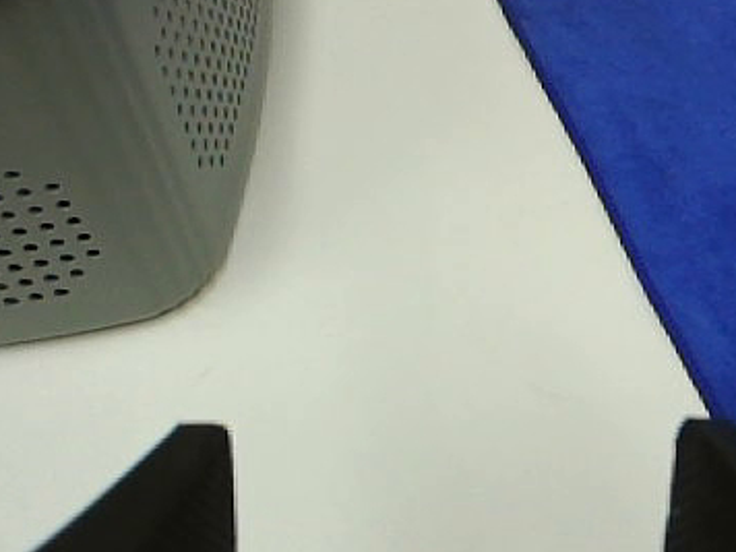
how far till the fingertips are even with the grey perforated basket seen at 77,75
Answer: 23.9 centimetres
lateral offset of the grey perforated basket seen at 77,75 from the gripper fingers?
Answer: 12.1 centimetres left
